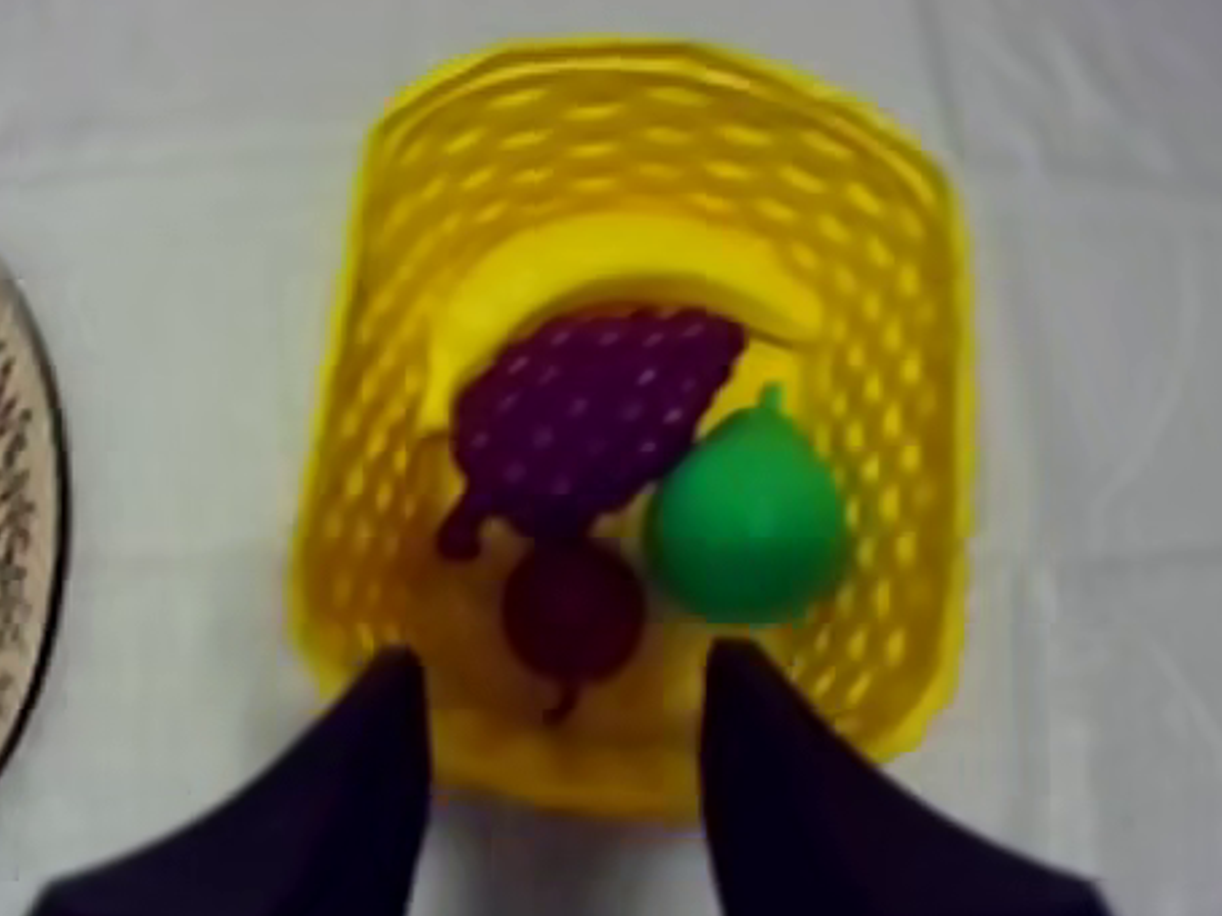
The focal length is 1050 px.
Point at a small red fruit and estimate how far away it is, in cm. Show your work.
Position in the image: (570, 605)
Endpoints: (531, 552), (616, 673)
Apparent size = sqrt((616 - 531)^2 + (673 - 552)^2) = 148 px
Real size: about 4.9 cm
Depth = focal length * real size / apparent size = 1050 * 4.9 / 148 = 34.8 cm
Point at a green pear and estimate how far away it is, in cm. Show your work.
Position in the image: (742, 522)
Endpoints: (663, 591), (832, 467)
Apparent size = sqrt((832 - 663)^2 + (591 - 467)^2) = 210 px
Real size: about 6.7 cm
Depth = focal length * real size / apparent size = 1050 * 6.7 / 210 = 33.5 cm
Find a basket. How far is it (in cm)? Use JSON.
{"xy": [858, 286], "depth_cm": 35.4}
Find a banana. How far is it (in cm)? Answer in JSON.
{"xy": [589, 280], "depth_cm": 35.3}
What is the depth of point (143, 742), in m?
0.337
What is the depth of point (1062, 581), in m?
0.379
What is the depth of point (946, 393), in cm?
29.6
